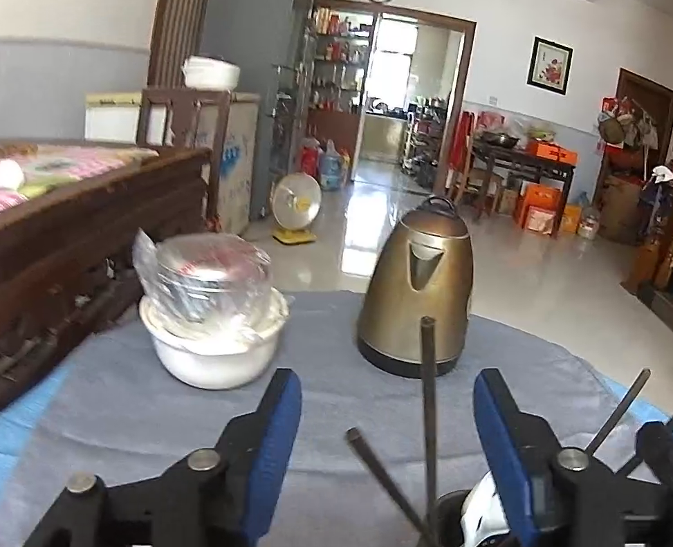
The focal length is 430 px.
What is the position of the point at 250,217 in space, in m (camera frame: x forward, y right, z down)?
(2.618, -0.544, -0.347)

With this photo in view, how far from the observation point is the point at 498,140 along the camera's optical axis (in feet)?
11.594

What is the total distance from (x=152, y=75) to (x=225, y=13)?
0.689 m

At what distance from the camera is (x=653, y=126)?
3487 mm

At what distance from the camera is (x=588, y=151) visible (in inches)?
148.92

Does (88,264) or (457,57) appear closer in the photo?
(88,264)

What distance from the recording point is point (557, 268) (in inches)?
107.86

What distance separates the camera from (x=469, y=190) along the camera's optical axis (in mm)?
3967

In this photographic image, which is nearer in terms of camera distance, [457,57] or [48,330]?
[48,330]

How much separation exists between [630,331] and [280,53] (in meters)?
2.655

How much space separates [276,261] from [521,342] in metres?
1.679

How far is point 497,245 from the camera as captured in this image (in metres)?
3.048

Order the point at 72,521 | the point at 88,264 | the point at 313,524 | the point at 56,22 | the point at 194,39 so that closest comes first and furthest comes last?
the point at 72,521, the point at 313,524, the point at 88,264, the point at 56,22, the point at 194,39

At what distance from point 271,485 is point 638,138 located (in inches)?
196.65

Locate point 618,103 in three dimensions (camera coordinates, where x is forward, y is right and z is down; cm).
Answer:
(349.0, 291.5, -181.0)

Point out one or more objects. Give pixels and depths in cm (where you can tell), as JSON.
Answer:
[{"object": "round table", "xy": [142, 424], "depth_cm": 39.0}, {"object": "wrapped glass dish", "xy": [211, 308]}, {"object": "brass kettle", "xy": [417, 290], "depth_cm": 50.9}]

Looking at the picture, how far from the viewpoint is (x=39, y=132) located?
4.239ft

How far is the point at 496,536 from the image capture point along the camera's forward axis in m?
0.225
